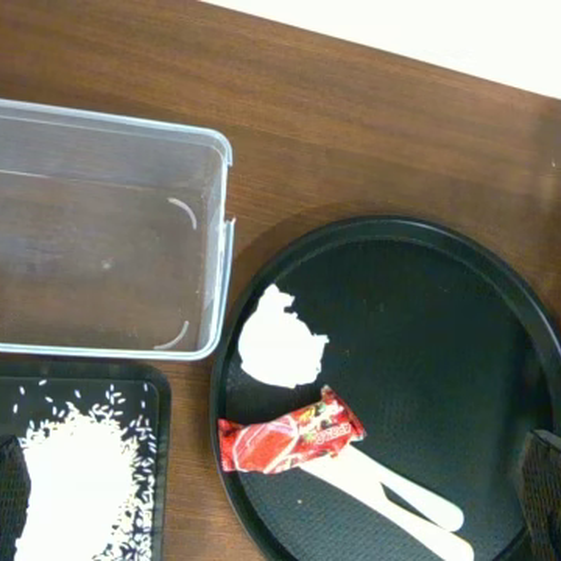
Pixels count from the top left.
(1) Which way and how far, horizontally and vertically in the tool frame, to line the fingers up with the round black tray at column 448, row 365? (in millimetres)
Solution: right by 165mm; down by 224mm
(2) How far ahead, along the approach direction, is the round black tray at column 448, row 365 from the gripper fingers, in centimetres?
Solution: around 34.4cm
